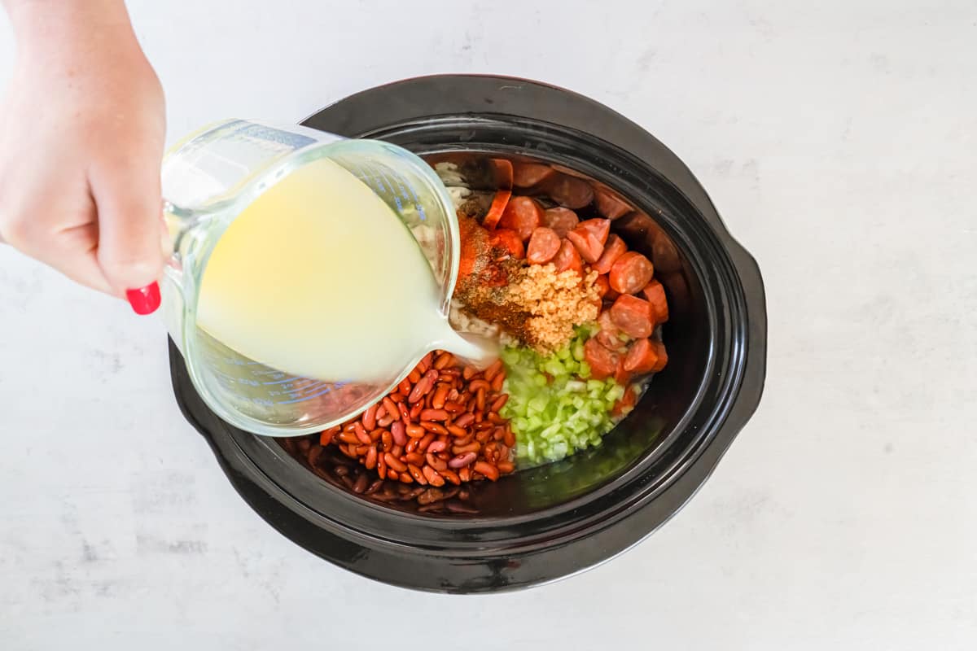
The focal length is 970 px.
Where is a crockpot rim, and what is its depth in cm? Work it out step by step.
Location: (689, 465)
Opposite edges: (220, 456), (762, 294)
Apparent size = √((762 − 220)² + (456 − 294)²) = 566 px
Real size ≈ 35.2 cm
Depth = focal length × real size ÷ apparent size = 970 × 35.2 ÷ 566 = 60.3 cm
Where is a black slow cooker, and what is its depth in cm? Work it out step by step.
Location: (576, 485)
Opposite edges: (400, 583), (663, 148)
Apparent size = √((663 − 400)² + (583 − 148)²) = 508 px
Real size ≈ 31.9 cm
Depth = focal length × real size ÷ apparent size = 970 × 31.9 ÷ 508 = 60.9 cm
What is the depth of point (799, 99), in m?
0.690
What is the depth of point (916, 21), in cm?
69.0
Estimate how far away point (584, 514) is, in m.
0.613
